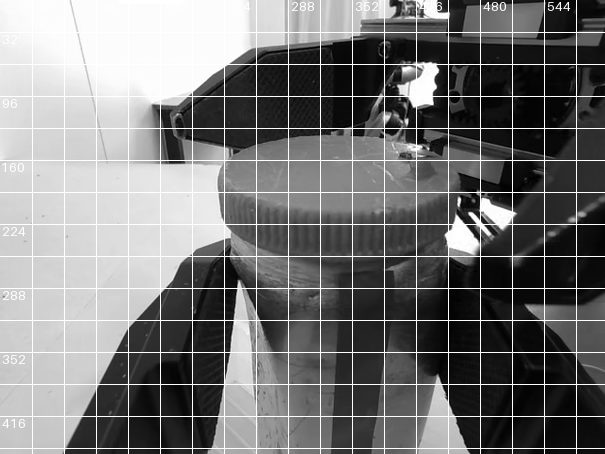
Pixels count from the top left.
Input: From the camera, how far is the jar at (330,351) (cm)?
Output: It's about 6.9 cm away.
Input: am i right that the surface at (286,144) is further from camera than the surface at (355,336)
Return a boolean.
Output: true
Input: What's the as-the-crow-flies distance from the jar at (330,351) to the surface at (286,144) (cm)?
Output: They're about 4.7 cm apart.
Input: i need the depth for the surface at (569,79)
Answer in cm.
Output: The depth is 9.7 cm.
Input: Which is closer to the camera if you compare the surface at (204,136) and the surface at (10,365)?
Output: Looks like the surface at (204,136).
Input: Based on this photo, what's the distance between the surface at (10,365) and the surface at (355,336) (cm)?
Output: approx 33.1 cm
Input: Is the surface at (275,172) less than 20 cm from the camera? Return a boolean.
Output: true
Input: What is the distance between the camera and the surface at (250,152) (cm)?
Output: Estimated at 8.4 cm.
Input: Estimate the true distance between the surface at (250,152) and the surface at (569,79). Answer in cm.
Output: Somewhere around 8.4 cm.
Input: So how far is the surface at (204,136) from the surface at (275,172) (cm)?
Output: It's about 2.8 cm.
